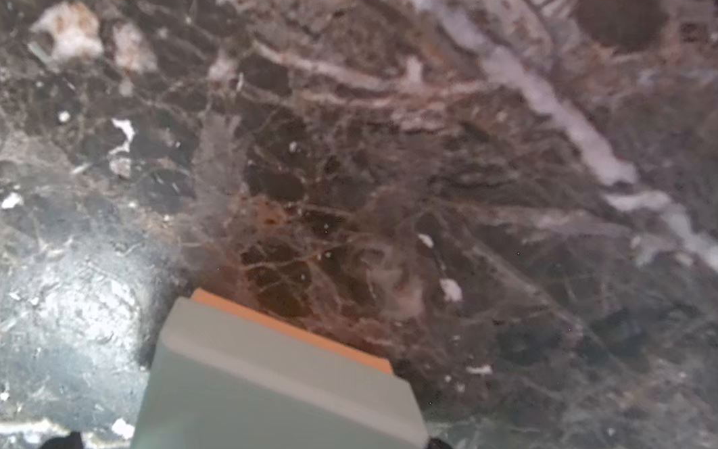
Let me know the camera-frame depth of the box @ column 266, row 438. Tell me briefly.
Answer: 84 mm.
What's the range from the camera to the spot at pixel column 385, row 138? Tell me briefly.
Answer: About 99 mm.
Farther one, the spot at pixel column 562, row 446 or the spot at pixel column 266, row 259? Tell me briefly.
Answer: Looks like the spot at pixel column 562, row 446.
